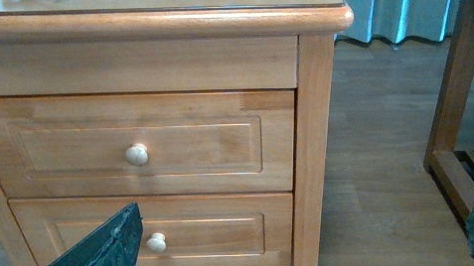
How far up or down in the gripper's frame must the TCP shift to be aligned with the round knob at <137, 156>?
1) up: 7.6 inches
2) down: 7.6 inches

2

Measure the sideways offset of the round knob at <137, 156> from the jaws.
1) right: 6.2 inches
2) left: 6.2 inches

2

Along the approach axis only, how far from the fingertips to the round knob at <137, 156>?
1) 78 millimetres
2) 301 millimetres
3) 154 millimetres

2

